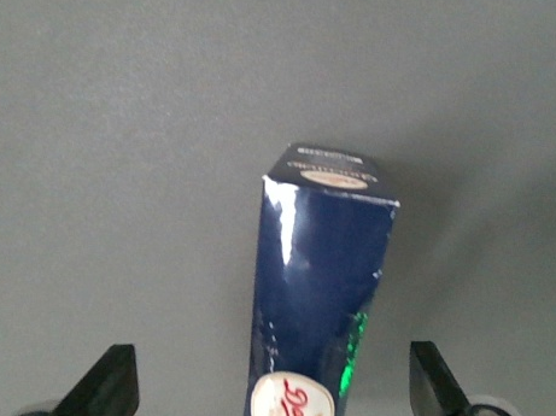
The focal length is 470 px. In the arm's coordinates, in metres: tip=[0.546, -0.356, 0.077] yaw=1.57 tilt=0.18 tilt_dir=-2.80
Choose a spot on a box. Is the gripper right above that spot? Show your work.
Box: pixel (320, 321)
Where the gripper would land: (268, 342)
Gap right in the image ≈ 0.019 m
Gap up in the image ≈ 0.017 m
Image right, in the arm's axes = (cos(yaw), sin(yaw)) = (cos(1.57), sin(1.57)) = (0.001, 1.000)
Image up, in the arm's axes = (-sin(yaw), cos(yaw)) = (-1.000, 0.001)
Move = gap right × image right + gap up × image up = 0.019 × (0.001, 1.000) + 0.017 × (-1.000, 0.001) = (-0.017, 0.019) m
New position = tip + move = (0.546, -0.356) + (-0.017, 0.019) = (0.529, -0.337) m
Length of the move = √((-0.017)² + 0.019²) = 0.025 m
Lined up (within 0.02 m)? 0.025 ≥ 0.02, so no
